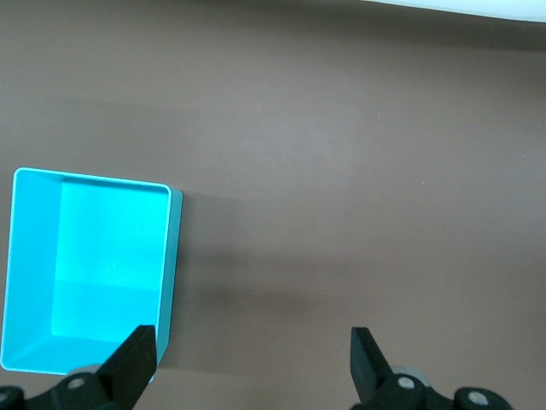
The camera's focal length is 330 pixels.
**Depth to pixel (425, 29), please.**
0.594 m.

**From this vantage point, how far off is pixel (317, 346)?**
0.626 m.

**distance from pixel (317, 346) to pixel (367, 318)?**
0.108 m.

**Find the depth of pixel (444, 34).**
0.595 m.

